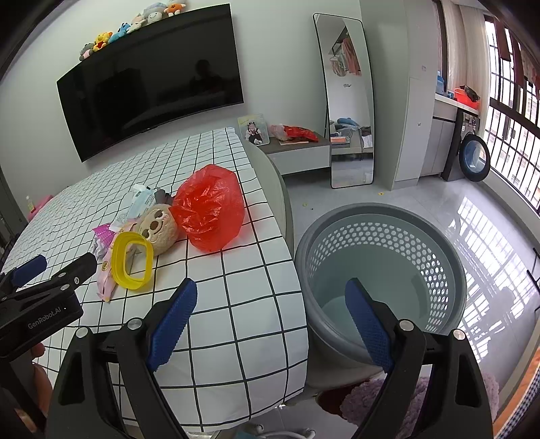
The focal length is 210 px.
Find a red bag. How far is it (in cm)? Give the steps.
Location: (207, 208)
Endpoints: (184, 230), (239, 184)
Apparent size = √((239 - 184)² + (230 - 184)²) = 72 px
Actual size ≈ 8.4 cm
Depth = focal length · actual size / apparent size = 210 · 8.4 / 72 = 24.5 cm
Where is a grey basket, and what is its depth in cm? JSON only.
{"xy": [353, 236], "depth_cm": 36.1}
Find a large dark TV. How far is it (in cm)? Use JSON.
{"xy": [175, 67], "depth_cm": 92.9}
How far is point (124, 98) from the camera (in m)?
0.941
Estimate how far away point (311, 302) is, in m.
0.215
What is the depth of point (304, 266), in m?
0.253
